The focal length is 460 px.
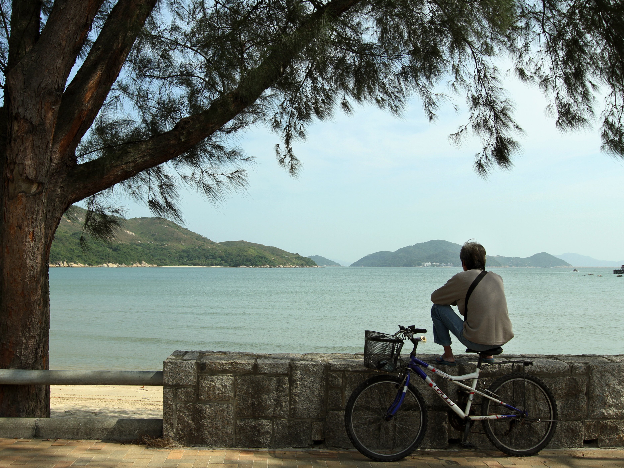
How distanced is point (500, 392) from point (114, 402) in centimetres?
792

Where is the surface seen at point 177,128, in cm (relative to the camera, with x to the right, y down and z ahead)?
(-117, -91, 401)

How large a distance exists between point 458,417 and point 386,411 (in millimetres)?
492

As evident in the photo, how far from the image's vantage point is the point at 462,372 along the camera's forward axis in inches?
127

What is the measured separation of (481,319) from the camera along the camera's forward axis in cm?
305

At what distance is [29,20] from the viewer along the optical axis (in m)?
4.08

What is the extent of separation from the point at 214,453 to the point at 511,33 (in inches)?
178

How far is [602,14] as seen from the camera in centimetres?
389

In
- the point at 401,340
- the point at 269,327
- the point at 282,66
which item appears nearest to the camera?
the point at 401,340

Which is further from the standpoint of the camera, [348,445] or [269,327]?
[269,327]

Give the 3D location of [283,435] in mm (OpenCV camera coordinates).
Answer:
(-198, 1396, 3209)

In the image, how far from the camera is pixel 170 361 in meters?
3.20

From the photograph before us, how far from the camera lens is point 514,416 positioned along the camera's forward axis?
3.11m

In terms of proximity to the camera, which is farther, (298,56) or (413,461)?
(298,56)

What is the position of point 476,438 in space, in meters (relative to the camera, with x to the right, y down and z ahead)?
(1.15, 1.43, 3.28)

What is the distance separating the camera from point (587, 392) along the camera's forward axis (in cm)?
332

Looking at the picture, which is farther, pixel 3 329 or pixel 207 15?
pixel 207 15

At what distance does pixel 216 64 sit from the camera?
4.08 meters

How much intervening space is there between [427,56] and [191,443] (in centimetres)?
398

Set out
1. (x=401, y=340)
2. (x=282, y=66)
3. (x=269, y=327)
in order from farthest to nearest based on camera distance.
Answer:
(x=269, y=327) > (x=282, y=66) > (x=401, y=340)

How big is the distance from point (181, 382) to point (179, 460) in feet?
1.59

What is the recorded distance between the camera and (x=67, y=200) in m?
3.82

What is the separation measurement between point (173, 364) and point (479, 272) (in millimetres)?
2169
